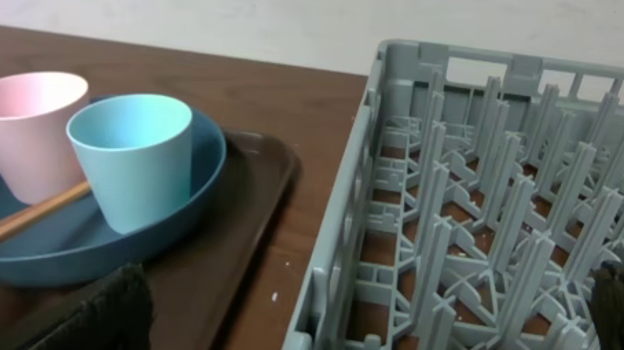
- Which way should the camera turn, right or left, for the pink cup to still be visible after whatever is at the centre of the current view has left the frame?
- Left
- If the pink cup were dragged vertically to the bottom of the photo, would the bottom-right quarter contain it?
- No
